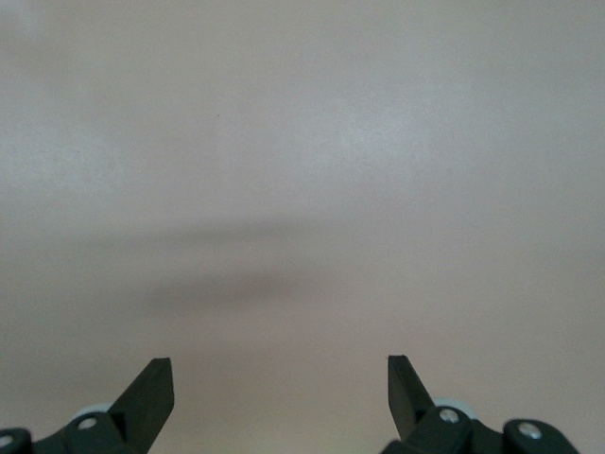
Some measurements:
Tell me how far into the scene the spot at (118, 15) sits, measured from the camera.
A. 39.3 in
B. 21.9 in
B
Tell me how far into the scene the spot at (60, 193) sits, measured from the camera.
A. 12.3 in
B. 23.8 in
B
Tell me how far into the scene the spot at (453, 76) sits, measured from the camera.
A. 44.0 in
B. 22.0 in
B
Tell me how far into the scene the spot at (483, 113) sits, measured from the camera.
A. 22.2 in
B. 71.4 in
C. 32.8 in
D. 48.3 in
A
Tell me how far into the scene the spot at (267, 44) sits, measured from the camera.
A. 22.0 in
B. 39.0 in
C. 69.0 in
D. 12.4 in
A
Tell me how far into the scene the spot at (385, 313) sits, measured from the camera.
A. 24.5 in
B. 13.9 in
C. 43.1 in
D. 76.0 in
A
